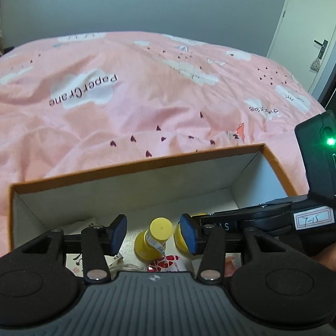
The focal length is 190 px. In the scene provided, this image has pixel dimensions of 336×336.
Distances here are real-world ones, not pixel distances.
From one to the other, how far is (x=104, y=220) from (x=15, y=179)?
0.14m

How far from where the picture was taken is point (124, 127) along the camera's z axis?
1.236ft

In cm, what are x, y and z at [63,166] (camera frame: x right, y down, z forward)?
(-14.5, -0.3, 24.1)

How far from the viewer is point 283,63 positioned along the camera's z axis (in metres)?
1.78

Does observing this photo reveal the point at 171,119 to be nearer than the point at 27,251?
No

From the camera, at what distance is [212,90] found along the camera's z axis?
528mm

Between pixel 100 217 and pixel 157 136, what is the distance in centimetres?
17.2

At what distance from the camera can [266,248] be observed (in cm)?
7.9

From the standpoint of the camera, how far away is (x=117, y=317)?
40 millimetres

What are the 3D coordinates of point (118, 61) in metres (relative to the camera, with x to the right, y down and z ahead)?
(-0.116, -0.260, 0.406)

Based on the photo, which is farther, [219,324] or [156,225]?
[156,225]

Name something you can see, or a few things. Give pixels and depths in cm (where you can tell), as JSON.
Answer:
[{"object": "door", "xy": [313, 38]}, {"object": "small yellow-capped bottle", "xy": [153, 238], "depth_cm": 16.6}, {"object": "red-and-white packet", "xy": [166, 264], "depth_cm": 20.9}, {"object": "pink bedspread", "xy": [127, 90], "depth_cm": 38.1}, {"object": "orange cardboard box", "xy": [132, 165], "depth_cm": 16.6}]

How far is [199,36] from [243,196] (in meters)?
2.00

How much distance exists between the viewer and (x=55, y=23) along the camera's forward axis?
3.715 feet

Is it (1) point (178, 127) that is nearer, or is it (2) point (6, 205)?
(2) point (6, 205)

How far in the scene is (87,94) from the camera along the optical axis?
1.273 feet

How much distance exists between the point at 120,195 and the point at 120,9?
1839mm

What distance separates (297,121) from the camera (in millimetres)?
562
